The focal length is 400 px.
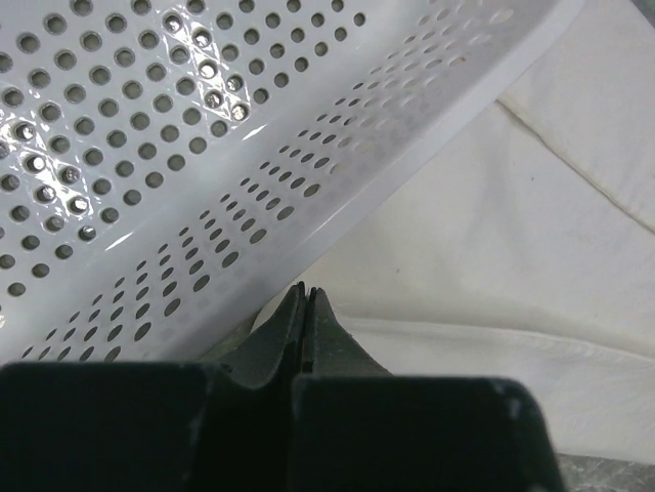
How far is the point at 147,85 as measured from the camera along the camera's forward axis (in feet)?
0.534

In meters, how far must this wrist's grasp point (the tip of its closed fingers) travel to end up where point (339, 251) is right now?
0.069

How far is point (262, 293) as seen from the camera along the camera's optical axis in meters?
0.114

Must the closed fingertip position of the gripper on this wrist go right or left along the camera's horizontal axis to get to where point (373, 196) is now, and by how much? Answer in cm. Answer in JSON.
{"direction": "right", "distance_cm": 2.0}

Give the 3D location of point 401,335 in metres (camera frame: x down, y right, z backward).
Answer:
(0.053, 0.046, -0.243)

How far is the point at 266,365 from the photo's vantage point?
3.06 inches

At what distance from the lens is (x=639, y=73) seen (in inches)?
10.30

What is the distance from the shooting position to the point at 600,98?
25.5 cm

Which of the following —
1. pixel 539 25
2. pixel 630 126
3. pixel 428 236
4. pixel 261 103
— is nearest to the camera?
pixel 539 25

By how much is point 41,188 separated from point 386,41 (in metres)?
0.162

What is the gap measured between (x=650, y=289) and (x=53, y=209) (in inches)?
15.81

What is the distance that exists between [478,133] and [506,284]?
0.332 ft

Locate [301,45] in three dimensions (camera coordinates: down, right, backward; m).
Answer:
(-0.091, -0.011, -0.179)

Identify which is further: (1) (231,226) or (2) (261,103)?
(2) (261,103)

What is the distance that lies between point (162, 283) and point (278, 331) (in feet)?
0.214

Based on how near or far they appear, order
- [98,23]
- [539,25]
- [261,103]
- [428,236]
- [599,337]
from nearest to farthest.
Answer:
[539,25] < [98,23] < [261,103] < [428,236] < [599,337]

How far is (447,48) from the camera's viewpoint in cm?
15.1

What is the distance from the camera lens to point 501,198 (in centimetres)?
24.6

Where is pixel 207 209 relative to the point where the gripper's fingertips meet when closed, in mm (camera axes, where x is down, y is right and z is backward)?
(-34, -45, -22)

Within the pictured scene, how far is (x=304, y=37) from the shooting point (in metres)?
0.179

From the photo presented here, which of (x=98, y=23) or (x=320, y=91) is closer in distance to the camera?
(x=98, y=23)

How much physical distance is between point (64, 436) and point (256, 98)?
0.172 metres

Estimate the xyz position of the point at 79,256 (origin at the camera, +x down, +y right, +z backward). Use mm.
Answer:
(3, -105, -169)

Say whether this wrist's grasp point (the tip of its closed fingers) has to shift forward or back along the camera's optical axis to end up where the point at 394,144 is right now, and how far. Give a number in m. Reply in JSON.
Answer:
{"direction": "back", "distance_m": 0.026}

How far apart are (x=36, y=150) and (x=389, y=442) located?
0.180 meters

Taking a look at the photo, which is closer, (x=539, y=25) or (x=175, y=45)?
(x=539, y=25)

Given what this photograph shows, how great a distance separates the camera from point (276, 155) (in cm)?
17.2
